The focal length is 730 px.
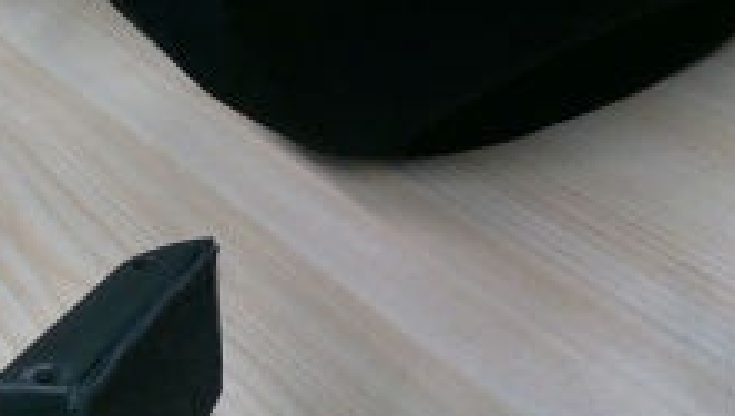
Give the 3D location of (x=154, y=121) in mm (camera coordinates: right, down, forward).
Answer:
(-56, -23, 196)

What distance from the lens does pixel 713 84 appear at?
0.17m

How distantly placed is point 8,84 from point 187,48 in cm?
10.7

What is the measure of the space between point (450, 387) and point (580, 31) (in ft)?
0.24

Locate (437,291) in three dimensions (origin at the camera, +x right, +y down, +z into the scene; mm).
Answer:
(15, 17, 147)

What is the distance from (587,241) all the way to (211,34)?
8.3 cm

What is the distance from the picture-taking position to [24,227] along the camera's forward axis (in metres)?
0.18

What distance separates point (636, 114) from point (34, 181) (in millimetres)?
151

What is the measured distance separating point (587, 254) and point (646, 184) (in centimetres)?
2.3

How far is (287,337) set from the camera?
148 mm

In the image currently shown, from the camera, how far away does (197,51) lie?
138mm

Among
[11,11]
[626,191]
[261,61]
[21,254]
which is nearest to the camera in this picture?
[261,61]

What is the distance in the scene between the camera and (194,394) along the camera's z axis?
8.1cm

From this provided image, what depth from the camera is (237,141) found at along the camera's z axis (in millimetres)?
185

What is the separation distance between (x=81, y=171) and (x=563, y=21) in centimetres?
12.6

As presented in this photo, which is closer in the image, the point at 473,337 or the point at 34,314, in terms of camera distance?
the point at 473,337

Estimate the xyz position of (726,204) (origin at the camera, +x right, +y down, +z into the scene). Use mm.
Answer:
(75, -1, 146)

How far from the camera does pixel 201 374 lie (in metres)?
0.08

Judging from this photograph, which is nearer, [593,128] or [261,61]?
[261,61]

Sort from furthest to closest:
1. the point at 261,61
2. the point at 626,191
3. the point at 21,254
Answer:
the point at 21,254
the point at 626,191
the point at 261,61

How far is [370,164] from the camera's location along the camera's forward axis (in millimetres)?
172

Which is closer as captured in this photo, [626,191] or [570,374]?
[570,374]

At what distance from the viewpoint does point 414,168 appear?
168 millimetres
